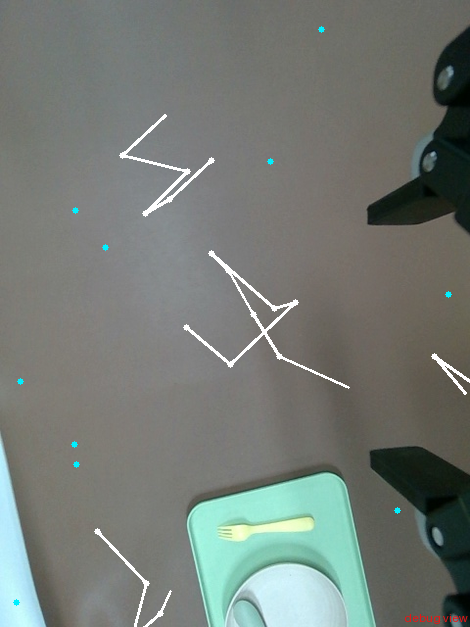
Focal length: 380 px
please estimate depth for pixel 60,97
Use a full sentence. The distance between the lens and pixel 60,97 is 590 millimetres.
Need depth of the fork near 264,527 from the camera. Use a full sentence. The range from the camera to the fork near 264,527 is 615 millimetres.
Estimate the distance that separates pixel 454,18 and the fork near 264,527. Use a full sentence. Pixel 454,18 and the fork near 264,527 are 906 millimetres apart.
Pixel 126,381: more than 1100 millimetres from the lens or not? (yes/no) no
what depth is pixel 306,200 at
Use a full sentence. Pixel 306,200 has a depth from the camera of 621 millimetres.
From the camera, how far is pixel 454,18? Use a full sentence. The distance between the lens and pixel 454,18 is 635 millimetres.
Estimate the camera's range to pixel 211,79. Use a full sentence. The range from the camera to pixel 211,79 is 607 millimetres.
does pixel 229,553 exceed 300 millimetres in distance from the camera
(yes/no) yes
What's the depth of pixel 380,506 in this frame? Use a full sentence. Measured from the camera, pixel 380,506 is 636 millimetres away.
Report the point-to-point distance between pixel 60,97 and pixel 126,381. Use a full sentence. The distance from pixel 60,97 to pixel 126,381 is 460 millimetres.
